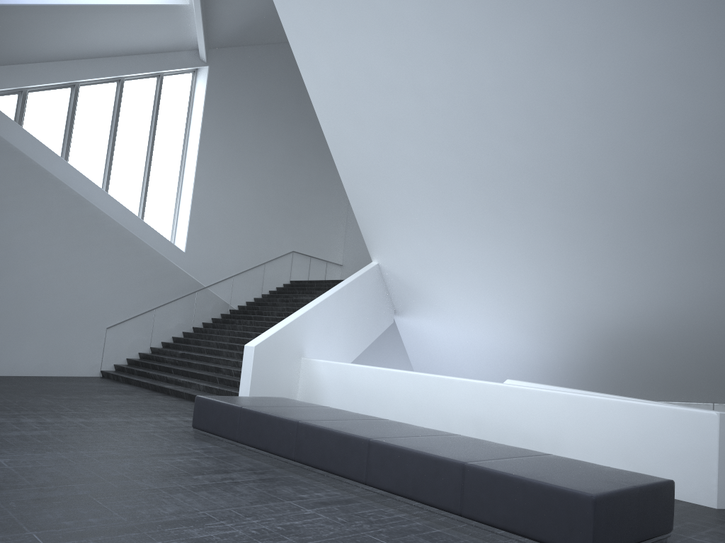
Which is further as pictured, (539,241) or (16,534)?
(539,241)

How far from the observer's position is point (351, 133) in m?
13.3

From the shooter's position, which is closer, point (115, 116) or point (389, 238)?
point (389, 238)

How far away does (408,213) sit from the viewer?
1401 cm

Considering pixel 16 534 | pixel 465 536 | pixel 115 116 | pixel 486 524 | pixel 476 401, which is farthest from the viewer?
pixel 115 116

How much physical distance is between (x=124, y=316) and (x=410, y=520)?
44.1 feet

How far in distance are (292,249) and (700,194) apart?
54.0ft

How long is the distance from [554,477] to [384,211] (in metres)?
10.2

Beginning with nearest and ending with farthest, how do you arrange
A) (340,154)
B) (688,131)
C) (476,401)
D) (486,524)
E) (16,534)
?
1. (16,534)
2. (486,524)
3. (688,131)
4. (476,401)
5. (340,154)

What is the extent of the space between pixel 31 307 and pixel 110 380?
2.55m

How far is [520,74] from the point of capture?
29.7ft

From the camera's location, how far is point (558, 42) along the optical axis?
8.26 metres

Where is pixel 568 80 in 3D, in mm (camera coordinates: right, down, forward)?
(2815, -2603, 8564)

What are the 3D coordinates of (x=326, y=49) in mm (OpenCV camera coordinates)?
(-691, -4219, 11896)

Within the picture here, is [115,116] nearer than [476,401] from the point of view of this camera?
No

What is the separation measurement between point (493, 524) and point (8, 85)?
563 inches

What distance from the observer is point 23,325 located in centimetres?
1458

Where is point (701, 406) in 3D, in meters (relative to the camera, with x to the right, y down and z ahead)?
(6.18, 2.46, 11.45)

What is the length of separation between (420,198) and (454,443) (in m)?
7.61

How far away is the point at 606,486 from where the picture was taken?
15.8ft

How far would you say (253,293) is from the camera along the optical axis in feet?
70.3

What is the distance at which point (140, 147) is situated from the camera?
18044mm

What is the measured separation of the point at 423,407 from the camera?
34.7 feet
